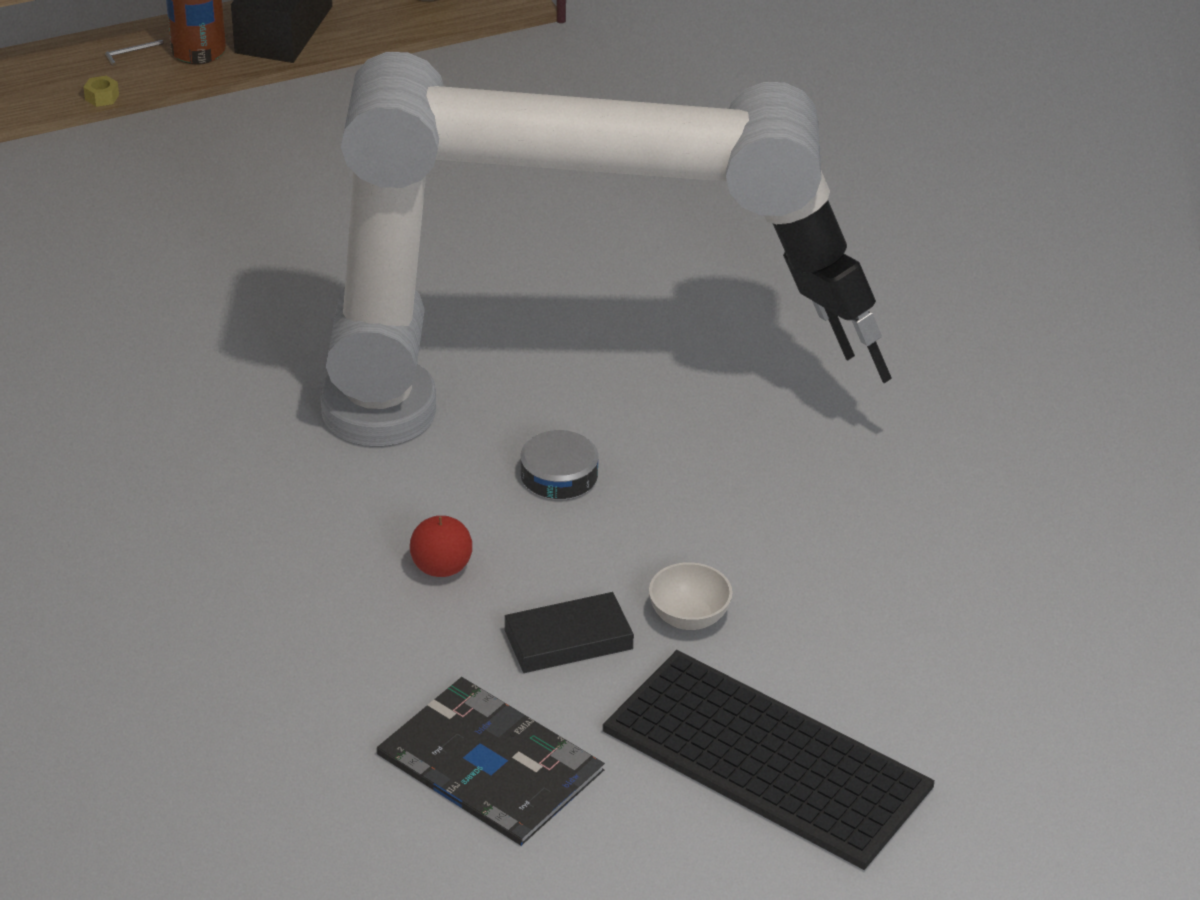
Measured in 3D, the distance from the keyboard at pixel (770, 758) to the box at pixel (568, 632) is 0.8 feet.
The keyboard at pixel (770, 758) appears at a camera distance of 8.4 feet.
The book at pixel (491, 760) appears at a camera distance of 8.4 feet.
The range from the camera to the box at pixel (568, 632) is 8.8 feet.
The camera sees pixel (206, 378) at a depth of 9.9 feet.
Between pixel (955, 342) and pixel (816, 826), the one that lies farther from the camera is pixel (955, 342).
